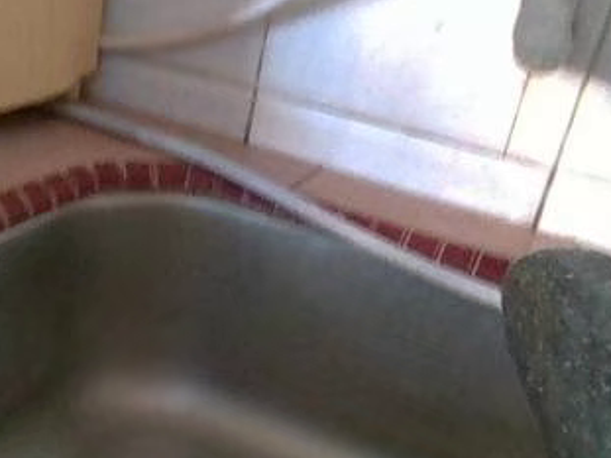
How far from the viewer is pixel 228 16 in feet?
1.65

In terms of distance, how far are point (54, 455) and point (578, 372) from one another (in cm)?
38.1

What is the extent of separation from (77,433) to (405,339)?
18.9 centimetres

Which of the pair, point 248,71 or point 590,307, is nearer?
point 590,307

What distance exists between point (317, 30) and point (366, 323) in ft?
0.61

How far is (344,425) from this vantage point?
17.84 inches

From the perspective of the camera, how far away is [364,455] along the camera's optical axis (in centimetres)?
45.2

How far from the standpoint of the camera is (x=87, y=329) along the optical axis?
0.43m

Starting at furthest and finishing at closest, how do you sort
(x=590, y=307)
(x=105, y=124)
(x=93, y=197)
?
(x=105, y=124), (x=93, y=197), (x=590, y=307)

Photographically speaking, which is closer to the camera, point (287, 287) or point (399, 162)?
point (287, 287)

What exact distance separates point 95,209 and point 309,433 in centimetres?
17.8

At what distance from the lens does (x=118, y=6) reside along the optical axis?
528 mm

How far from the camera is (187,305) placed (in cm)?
45.5

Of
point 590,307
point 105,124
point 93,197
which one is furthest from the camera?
point 105,124

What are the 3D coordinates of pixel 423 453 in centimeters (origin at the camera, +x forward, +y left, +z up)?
(44.3, -6.3, -12.3)

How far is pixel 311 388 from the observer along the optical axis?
1.485 feet

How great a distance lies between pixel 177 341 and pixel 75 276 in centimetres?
7.9

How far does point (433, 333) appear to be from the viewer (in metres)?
0.42

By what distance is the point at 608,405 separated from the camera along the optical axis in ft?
0.27

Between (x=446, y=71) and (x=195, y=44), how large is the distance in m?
0.16

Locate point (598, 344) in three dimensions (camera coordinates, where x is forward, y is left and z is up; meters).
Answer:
(0.085, -0.030, -0.012)

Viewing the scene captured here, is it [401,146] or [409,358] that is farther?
[401,146]

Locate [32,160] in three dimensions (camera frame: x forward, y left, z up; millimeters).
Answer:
(421, 152, 39)
